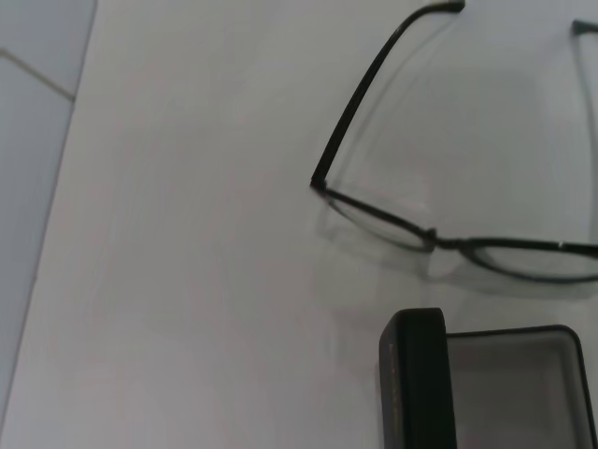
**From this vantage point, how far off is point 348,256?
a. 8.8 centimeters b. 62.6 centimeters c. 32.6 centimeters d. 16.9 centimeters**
c. 32.6 centimeters

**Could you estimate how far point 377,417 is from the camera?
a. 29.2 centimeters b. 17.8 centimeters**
a. 29.2 centimeters

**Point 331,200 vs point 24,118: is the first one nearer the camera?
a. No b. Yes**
b. Yes

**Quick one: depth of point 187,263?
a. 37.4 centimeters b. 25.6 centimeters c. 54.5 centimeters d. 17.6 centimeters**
a. 37.4 centimeters

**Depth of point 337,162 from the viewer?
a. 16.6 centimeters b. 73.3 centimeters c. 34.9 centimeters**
c. 34.9 centimeters

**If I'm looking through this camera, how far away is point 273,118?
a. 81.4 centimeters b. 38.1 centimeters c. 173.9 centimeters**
b. 38.1 centimeters

